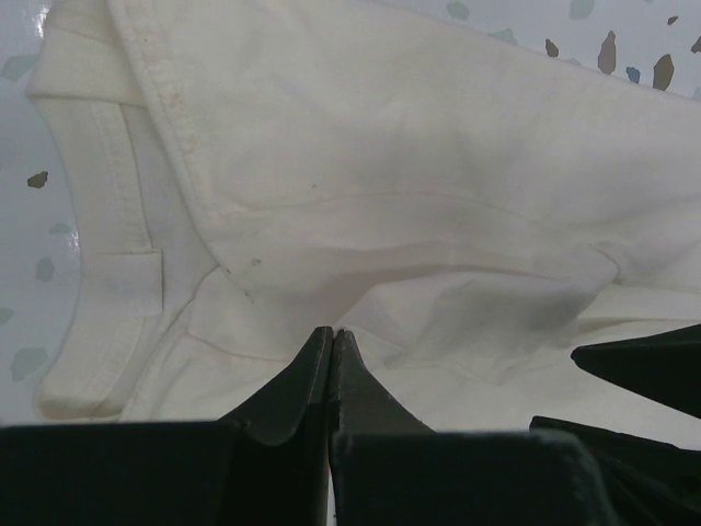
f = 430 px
Question: What is the distance between the camera and point (667, 191)?
Answer: About 26.1 cm.

Question: What's the camera depth reading for point (604, 92)?
Answer: About 22.7 cm.

Question: What depth would a depth sensor at the camera report for point (473, 169)?
Answer: About 22.1 cm.

Question: What's the distance from my viewpoint to point (174, 389)?
Answer: About 21.0 cm.

